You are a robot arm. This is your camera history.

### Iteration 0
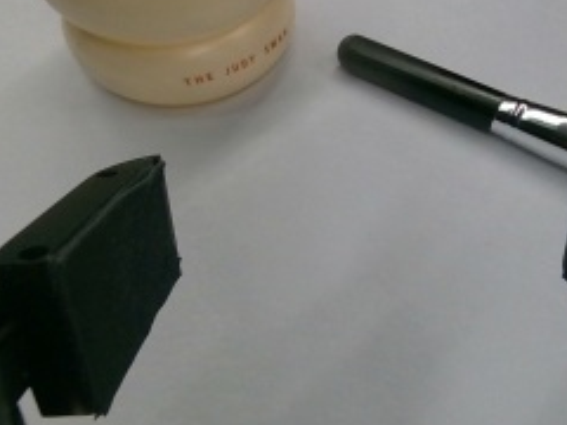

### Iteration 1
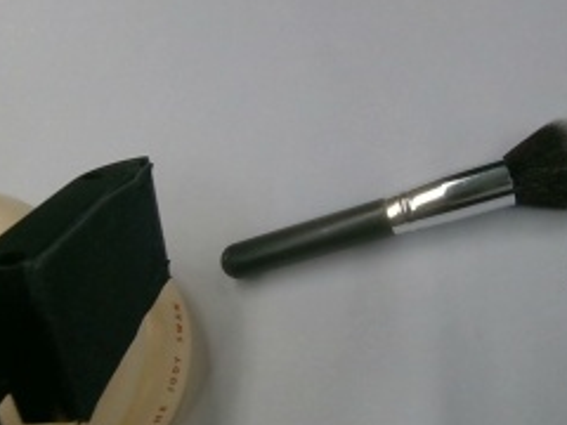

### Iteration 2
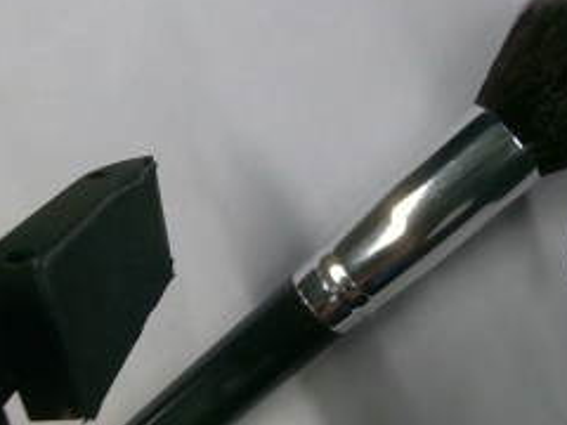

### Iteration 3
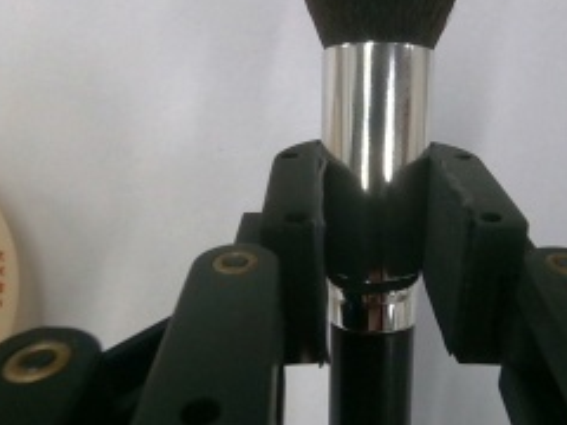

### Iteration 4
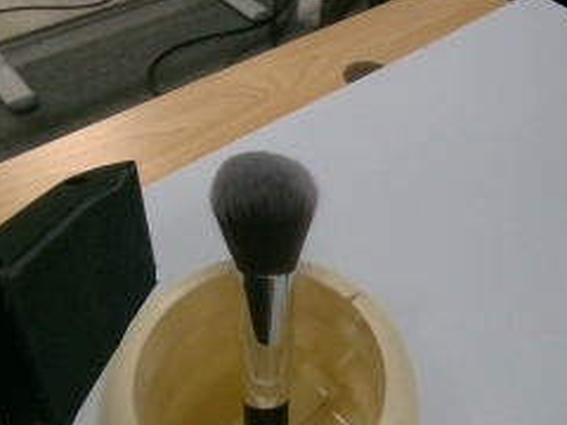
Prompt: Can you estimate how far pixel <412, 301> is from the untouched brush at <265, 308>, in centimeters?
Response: 15.6 centimeters.

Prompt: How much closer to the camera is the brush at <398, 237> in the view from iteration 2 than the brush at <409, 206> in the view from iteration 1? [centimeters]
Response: 10.9 centimeters.

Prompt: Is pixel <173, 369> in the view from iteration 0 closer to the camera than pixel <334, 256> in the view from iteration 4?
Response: Yes.

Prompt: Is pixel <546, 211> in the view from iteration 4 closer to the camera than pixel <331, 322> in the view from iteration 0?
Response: No.

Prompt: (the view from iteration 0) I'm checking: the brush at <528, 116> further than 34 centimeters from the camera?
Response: No.

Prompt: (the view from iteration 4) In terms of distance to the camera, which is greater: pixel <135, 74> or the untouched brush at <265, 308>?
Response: Pixel <135, 74>.

